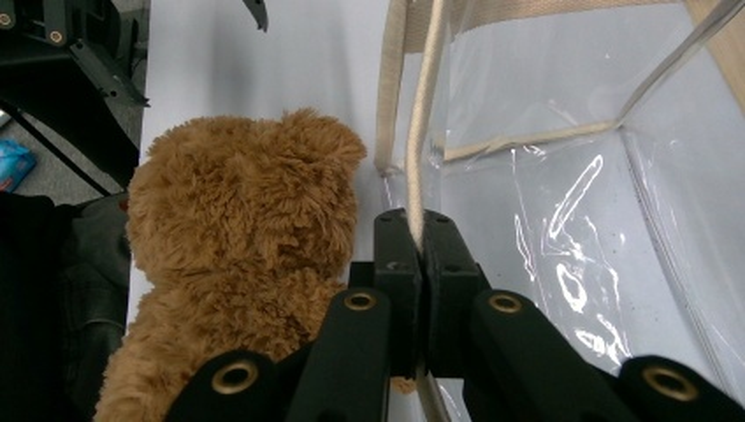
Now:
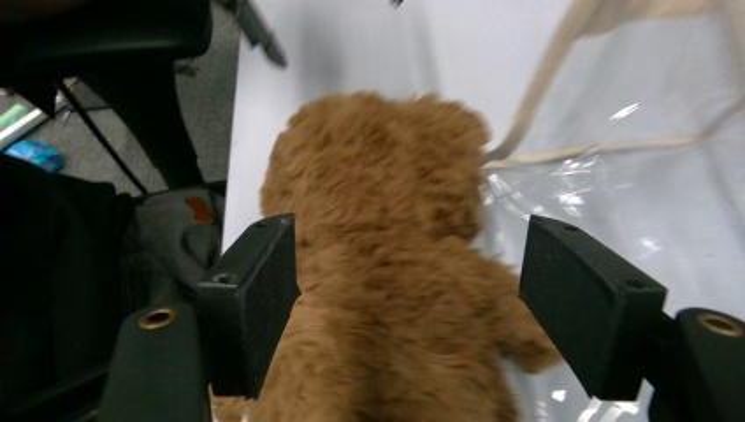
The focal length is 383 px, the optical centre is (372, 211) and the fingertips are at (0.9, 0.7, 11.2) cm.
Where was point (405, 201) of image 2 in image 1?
[241, 241]
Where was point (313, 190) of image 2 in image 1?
[155, 233]
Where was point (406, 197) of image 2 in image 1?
[243, 237]
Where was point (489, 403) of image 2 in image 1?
out of view
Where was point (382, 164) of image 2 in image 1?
[219, 203]
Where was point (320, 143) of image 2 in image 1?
[159, 183]
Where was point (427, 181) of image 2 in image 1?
[270, 217]
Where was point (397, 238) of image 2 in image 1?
[235, 280]
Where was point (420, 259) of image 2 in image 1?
[256, 301]
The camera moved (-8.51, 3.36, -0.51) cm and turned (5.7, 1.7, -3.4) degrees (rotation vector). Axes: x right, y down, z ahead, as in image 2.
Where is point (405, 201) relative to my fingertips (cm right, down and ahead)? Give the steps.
Same point in image 1: (241, 241)
Lens distortion: small
Corrected for the turn = (241, 241) rotated by (-5.7, -1.7, 3.4) degrees = (224, 272)
Shift in x = 224 − 405 = -181 px
Pixels from centre = 224 − 372 = -148 px
Depth = (focal length × move right − pixels from centre × move ahead) / shift = (383 × (-8.51) − (-148) × (-0.51)) / (-181) = (-3259.33 − 75.48) / (-181) = -3334.81 / (-181) = 18.4 cm
Right of the camera = (x − centre x) × depth / focal length = (405 − 372) × 18.4 / 383 = 1.6 cm
Down from the camera = (y − centre y) × depth / focal length = (201 − 211) × 18.4 / 383 = -0.5 cm
Offset = (right, down, depth) − fingertips = (1.6, -0.5, 18.4) − (0.9, 0.7, 11.2) = (0.7, -1.2, 7.2) cm
If I closed now, would that point be between the fingertips? no
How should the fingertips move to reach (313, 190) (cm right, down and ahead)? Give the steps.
Same point in image 1: (155, 233)
Lens distortion: small
Corrected for the turn = (155, 233) rotated by (-5.7, -1.7, 3.4) degrees = (136, 259)
Shift in x = 136 − 313 = -177 px
Pixels from centre = 136 − 372 = -236 px
Depth = (focal length × move right − pixels from centre × move ahead) / shift = (383 × (-8.51) − (-236) × (-0.51)) / (-177) = (-3259.33 − 120.36) / (-177) = -3379.69 / (-177) = 19.1 cm
Right of the camera = (x − centre x) × depth / focal length = (313 − 372) × 19.1 / 383 = -2.9 cm
Down from the camera = (y − centre y) × depth / focal length = (190 − 211) × 19.1 / 383 = -1.0 cm
Offset = (right, down, depth) − fingertips = (-2.9, -1.0, 19.1) − (0.9, 0.7, 11.2) = (-3.8, -1.7, 7.9) cm
If I closed now, would that point be between the fingertips? no
